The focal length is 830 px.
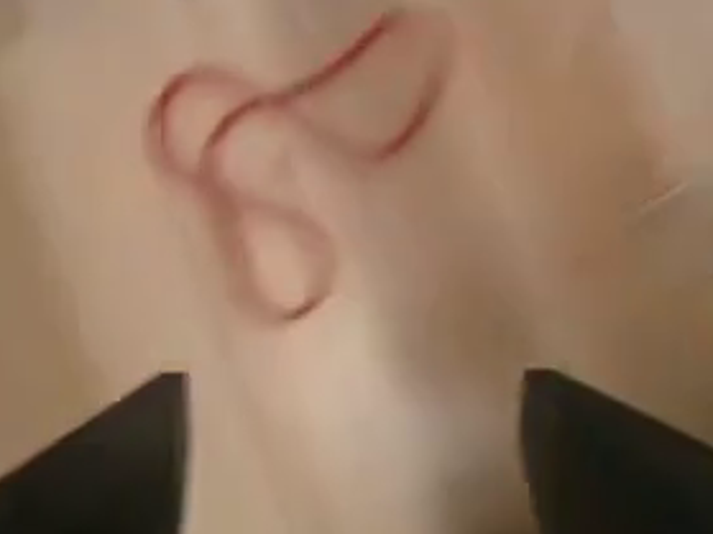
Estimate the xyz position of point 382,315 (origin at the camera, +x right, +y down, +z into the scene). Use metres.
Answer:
(0.007, 0.013, 0.227)

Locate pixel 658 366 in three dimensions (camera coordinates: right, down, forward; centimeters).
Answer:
(7.4, 2.5, 21.1)

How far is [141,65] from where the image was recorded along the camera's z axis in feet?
0.798

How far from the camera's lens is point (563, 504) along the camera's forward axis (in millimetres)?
97

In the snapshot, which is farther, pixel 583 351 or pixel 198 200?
pixel 198 200

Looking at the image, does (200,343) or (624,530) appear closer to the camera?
(624,530)

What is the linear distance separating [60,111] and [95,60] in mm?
20

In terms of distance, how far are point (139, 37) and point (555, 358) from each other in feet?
0.495

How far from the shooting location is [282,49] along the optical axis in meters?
0.233

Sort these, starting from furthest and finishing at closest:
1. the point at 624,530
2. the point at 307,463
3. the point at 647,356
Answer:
the point at 307,463 → the point at 647,356 → the point at 624,530

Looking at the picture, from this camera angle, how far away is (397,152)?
0.226 m

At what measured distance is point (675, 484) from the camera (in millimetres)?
76

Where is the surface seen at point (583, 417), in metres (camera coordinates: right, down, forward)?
(0.025, 0.016, 0.093)

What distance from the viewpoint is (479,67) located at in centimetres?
22.1

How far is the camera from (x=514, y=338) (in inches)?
8.63

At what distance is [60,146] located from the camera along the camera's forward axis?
0.821 ft

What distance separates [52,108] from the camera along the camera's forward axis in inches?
9.87

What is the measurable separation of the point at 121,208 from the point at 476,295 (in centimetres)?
10.8

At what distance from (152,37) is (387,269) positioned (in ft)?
0.326

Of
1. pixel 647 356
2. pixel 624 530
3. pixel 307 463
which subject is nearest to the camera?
pixel 624 530

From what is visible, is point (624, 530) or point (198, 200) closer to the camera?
point (624, 530)

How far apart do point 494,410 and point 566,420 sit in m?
0.128

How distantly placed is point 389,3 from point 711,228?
0.101 m
